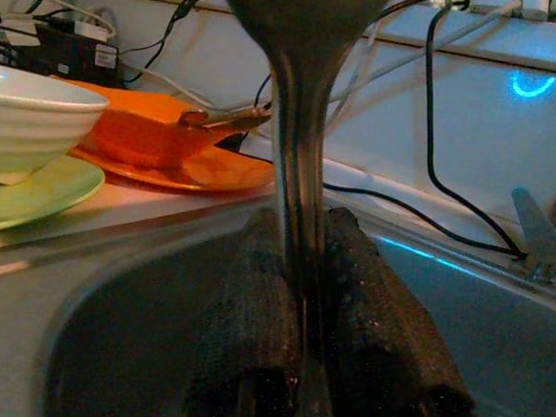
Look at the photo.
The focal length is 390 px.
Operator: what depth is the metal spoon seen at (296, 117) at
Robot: I'd estimate 2.9 in.
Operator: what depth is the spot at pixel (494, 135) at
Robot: I'd estimate 16.2 in.
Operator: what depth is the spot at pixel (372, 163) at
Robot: I'd estimate 19.2 in.
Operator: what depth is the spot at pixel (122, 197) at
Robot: I'd estimate 12.3 in.
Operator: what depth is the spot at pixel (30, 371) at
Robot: I'd estimate 5.4 in.
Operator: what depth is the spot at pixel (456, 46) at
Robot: I'd estimate 16.1 in.
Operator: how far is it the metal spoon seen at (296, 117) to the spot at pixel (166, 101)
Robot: I'd say 17.7 in.
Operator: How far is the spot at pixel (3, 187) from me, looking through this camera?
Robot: Close to 9.9 in.
